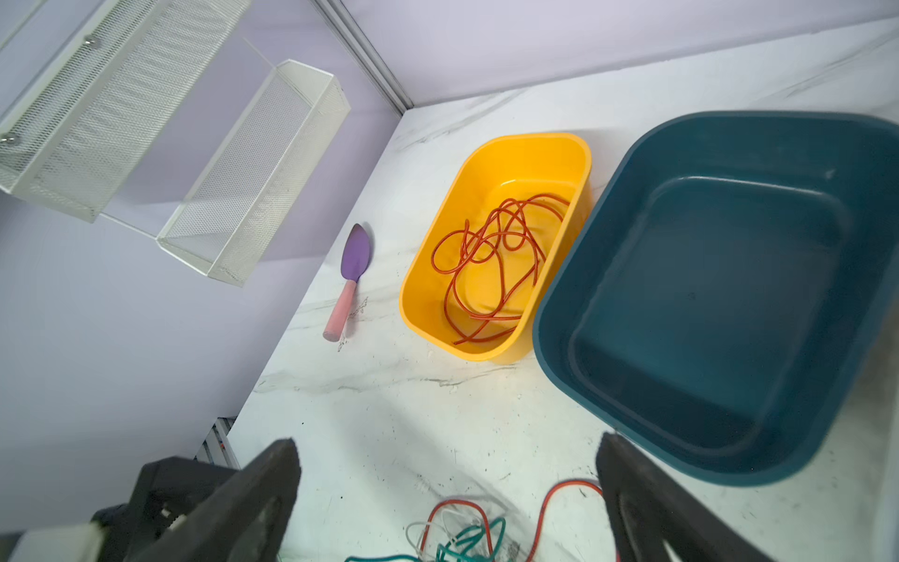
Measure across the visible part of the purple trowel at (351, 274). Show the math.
Real span ~ 19.9 cm
Opposite edges: (335, 341), (363, 228)
Span in pixels = sqrt((363 - 335)**2 + (341 - 228)**2) = 116 px
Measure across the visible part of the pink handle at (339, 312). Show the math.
Real span ~ 10.2 cm
Opposite edges: (329, 341), (352, 280)
Span in pixels = sqrt((352 - 329)**2 + (341 - 280)**2) = 65 px
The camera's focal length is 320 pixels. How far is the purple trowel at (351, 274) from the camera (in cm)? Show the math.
Distance = focal length * real span / span in pixels = 320 * 19.9 / 116 = 54.9 cm
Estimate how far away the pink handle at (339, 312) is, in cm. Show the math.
Distance = focal length * real span / span in pixels = 320 * 10.2 / 65 = 50.2 cm
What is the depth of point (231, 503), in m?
0.069
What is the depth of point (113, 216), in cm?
44.3
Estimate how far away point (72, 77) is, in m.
0.383
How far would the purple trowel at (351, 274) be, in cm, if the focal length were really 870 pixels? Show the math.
Distance = focal length * real span / span in pixels = 870 * 19.9 / 116 = 149.2 cm
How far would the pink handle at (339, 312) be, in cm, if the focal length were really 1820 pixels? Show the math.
Distance = focal length * real span / span in pixels = 1820 * 10.2 / 65 = 285.6 cm
